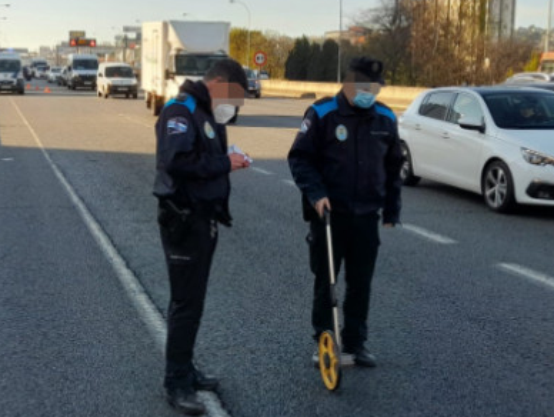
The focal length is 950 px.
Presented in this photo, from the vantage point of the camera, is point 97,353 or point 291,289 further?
point 291,289

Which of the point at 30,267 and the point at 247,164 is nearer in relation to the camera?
the point at 247,164

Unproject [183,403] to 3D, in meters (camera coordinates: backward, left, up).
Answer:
(-4.92, 0.49, -1.02)

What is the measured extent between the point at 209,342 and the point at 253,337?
0.32 meters

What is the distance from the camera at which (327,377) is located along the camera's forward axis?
5361 millimetres

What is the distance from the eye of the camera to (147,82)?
34.5 metres

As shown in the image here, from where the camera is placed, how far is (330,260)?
18.6ft

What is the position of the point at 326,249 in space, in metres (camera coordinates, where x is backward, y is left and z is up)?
(-5.75, -0.29, -0.25)

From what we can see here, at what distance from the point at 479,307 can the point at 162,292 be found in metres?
2.47

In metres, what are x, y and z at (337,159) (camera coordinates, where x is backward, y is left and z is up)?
(-5.57, -0.35, 0.28)

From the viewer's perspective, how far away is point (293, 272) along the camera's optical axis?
28.1ft

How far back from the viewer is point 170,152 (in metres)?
4.73

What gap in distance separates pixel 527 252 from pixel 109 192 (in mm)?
6544

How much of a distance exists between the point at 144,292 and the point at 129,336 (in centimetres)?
132

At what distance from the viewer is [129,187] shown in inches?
567

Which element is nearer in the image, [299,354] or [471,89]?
[299,354]

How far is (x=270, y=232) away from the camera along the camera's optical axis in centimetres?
1071

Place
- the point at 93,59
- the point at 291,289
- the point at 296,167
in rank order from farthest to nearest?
1. the point at 93,59
2. the point at 291,289
3. the point at 296,167

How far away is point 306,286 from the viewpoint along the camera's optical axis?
7952 millimetres

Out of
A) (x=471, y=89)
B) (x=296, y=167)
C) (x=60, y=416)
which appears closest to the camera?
(x=60, y=416)

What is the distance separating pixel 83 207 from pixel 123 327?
5959 mm

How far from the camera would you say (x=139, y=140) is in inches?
914

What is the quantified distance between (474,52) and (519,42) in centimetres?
1489
